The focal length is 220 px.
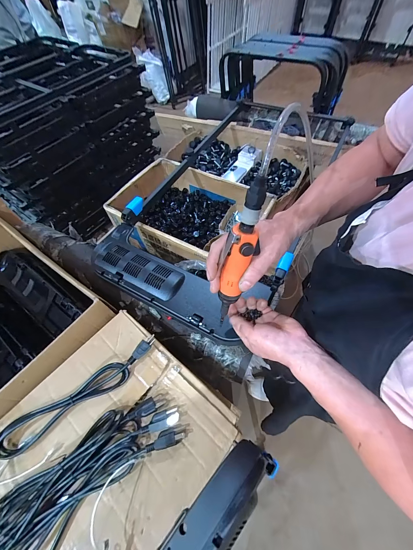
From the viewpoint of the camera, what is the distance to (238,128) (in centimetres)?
103.2

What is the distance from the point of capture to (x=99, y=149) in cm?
146.5

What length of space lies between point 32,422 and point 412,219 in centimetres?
65.8

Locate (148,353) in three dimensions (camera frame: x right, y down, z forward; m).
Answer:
(-0.119, 0.163, 0.462)

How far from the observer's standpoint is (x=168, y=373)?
44.3cm

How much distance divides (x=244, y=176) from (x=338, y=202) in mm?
697

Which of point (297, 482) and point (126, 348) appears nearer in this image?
point (126, 348)

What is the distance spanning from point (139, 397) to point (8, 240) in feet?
2.42

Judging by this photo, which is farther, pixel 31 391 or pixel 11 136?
pixel 11 136

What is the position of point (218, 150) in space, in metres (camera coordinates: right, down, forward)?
(0.061, -0.609, 1.100)

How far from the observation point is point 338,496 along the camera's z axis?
1003mm

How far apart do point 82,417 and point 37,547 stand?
16.3 centimetres

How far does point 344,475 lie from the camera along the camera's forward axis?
1031 mm

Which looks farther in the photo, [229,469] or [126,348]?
[126,348]

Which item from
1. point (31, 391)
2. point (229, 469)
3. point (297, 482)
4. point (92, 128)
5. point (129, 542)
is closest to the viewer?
point (229, 469)

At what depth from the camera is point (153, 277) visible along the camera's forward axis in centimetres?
55.2

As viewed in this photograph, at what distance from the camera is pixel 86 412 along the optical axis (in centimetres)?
42.4

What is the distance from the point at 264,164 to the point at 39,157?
3.907 ft

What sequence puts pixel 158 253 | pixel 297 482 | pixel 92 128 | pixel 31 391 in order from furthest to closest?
1. pixel 92 128
2. pixel 297 482
3. pixel 158 253
4. pixel 31 391

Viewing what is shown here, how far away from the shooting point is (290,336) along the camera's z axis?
366mm

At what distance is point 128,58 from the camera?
142.2 centimetres

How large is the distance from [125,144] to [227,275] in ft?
6.54

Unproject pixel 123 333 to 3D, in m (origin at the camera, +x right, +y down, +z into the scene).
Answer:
(-0.180, 0.128, 0.489)
